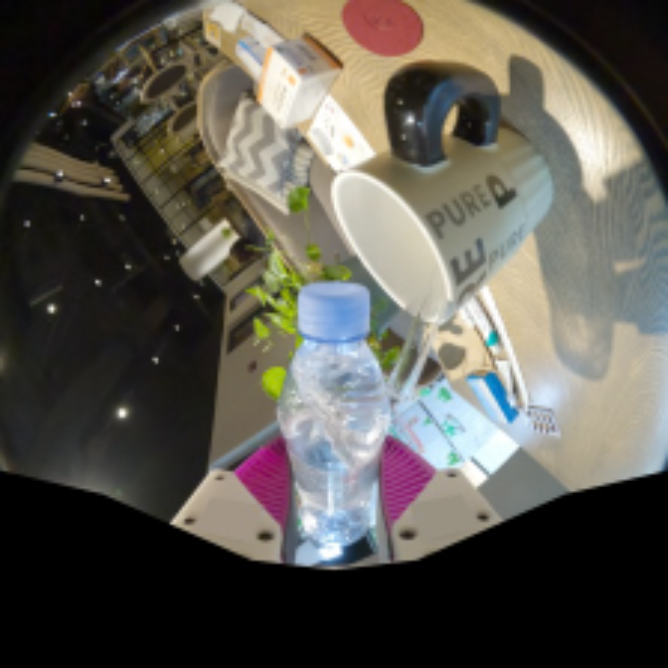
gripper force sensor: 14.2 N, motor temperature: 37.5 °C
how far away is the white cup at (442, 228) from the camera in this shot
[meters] around 0.08 m
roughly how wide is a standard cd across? a standard cd is about 12 cm across.
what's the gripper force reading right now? 14.2 N
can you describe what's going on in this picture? a gripper with pink ridged pads is at a clear bottle with a blue cap, over a wood-look tabletop. a pale mug with a black handle and dark lettering is lying on its side nearby, along with a leafy green plant and some boxes. a chair with a zigzag cushion and a dark, shiny floor are in the background.
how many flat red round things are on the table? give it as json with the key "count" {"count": 1}
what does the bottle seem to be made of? it looks like clear plastic.
